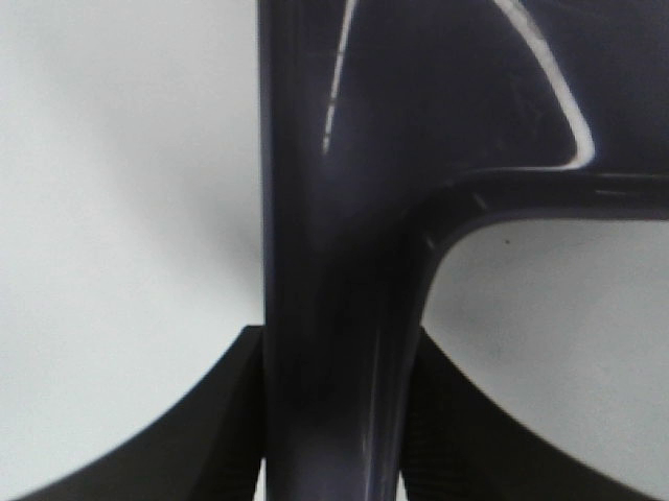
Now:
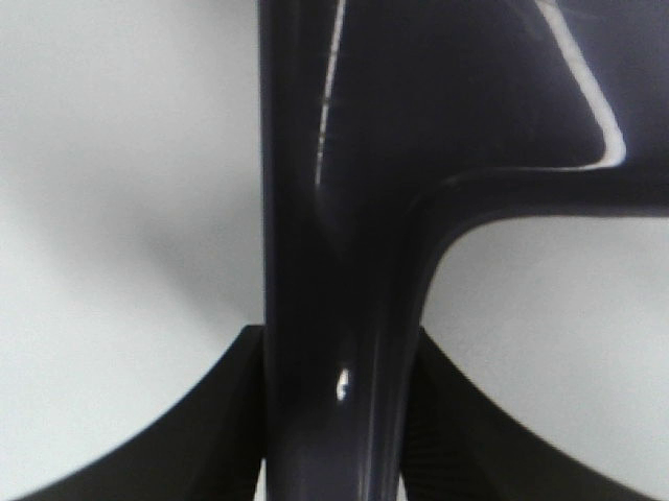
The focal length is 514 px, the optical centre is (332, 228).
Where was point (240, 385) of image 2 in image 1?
on the gripper
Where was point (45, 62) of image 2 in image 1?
out of view
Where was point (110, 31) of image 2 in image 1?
out of view
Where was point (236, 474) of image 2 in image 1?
on the gripper
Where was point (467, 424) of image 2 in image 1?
on the gripper
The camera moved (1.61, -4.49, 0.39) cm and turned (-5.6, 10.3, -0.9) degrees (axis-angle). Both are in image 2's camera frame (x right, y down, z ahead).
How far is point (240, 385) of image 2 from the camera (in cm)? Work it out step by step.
Match in image 1: it moves with the camera, so can't triangulate
Depth by eye ≈ 8.9 cm
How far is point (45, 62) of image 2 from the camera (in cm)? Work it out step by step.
Match in image 1: out of view, so can't triangulate
Depth by eye ≈ 12.2 cm
